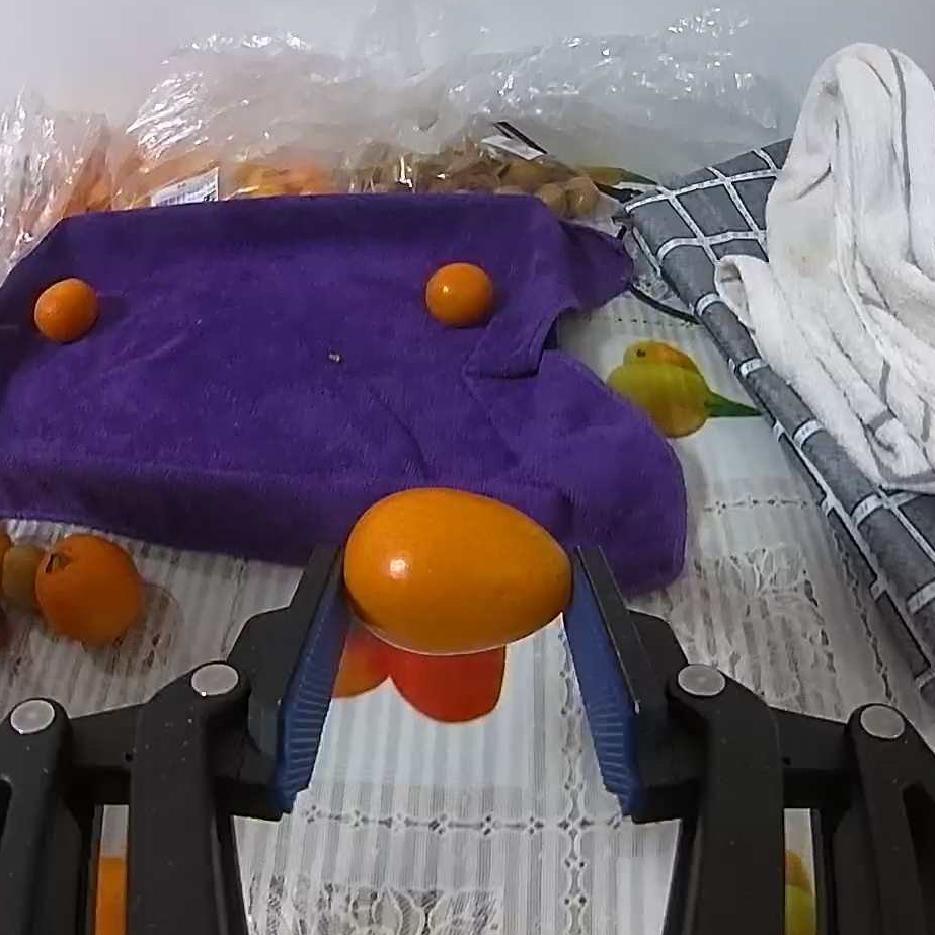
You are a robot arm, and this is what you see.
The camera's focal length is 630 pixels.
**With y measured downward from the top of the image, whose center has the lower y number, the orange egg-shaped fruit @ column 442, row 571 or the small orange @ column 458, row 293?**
the small orange

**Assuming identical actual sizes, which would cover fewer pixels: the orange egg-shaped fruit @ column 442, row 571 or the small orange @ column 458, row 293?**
the small orange

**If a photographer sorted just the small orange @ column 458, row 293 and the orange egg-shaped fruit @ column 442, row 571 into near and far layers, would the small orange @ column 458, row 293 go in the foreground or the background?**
the background

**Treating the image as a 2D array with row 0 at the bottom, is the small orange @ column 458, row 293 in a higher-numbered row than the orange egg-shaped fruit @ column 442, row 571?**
yes

